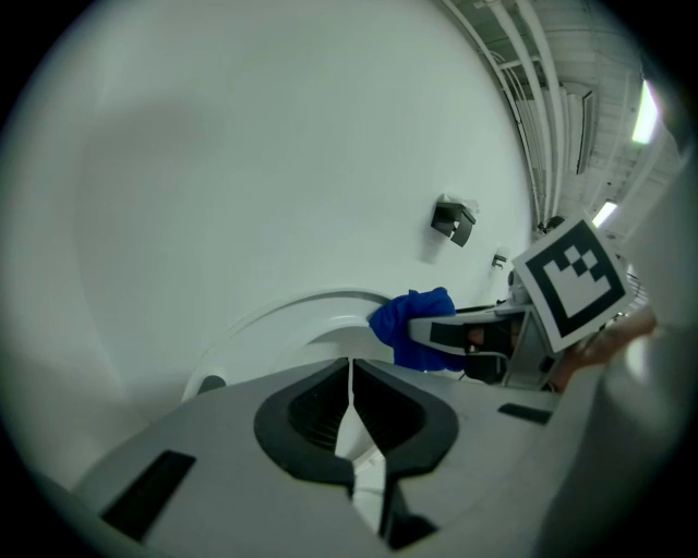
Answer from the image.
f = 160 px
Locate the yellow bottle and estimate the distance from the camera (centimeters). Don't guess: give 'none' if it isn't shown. none
Locate the cloth with one point. Don't guess: give 'none' if it isn't shown. (393,322)
When you look at this picture and think about how far things are from the camera, which would you say is nearer, pixel (428,201) or pixel (261,367)? pixel (261,367)
